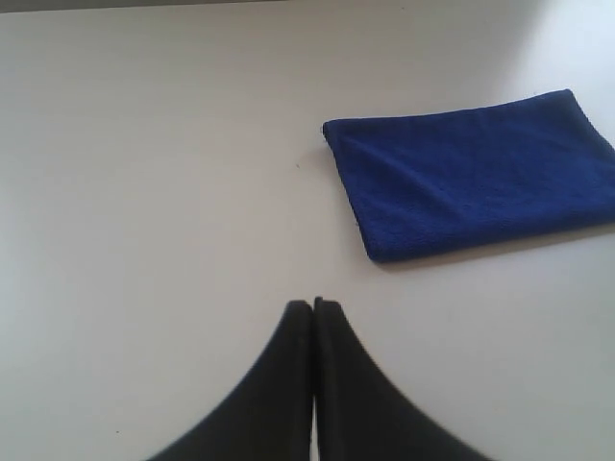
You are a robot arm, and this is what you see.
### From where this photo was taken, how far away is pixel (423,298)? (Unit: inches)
14.6 inches

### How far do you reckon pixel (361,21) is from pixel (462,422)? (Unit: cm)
55.1 centimeters

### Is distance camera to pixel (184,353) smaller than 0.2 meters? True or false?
false

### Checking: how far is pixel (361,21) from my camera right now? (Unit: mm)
680 millimeters

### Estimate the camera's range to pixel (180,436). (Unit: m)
0.294 meters

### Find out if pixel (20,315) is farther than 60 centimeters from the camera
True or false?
false

